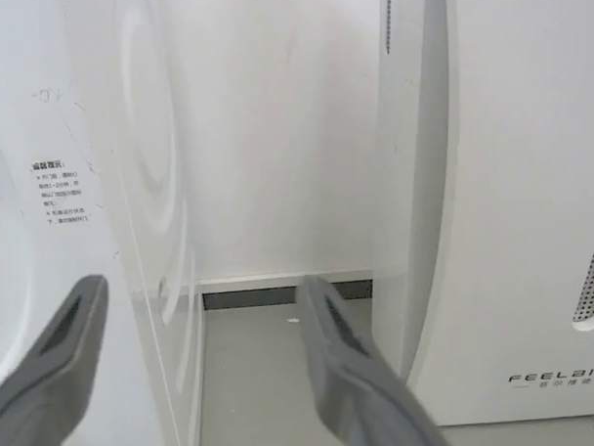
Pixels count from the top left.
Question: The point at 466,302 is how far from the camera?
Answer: Its depth is about 598 mm.

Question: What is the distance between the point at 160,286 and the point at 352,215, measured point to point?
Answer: Around 500 mm.

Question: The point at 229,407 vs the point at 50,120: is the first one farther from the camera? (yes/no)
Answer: yes

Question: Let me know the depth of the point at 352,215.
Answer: Approximately 925 mm.

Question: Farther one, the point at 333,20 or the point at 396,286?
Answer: the point at 333,20

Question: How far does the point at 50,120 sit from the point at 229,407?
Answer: Close to 585 mm.

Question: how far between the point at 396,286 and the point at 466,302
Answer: Approximately 103 mm.

